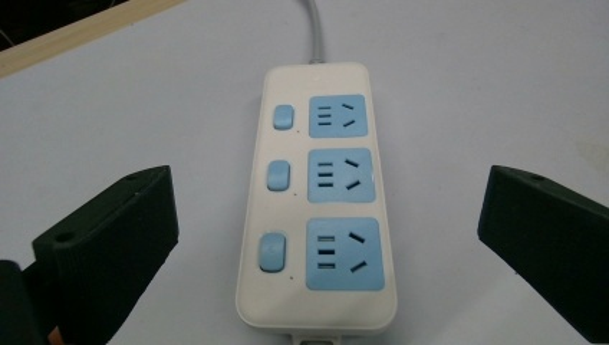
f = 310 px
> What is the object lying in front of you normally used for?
It is normally used for supplying electricity to several plugged-in devices at once.
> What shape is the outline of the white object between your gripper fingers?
It is a long rectangle with rounded corners.
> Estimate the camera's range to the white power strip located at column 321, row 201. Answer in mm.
About 158 millimeters.
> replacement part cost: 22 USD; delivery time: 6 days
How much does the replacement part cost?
22 USD
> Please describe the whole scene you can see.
A white power strip with light blue sockets and switches lies on a pale, plain surface. Its grey cord runs away toward the top of the view, and dark gripper fingers show at the left and right edges. A strip of wood-coloured edging crosses the top left corner.
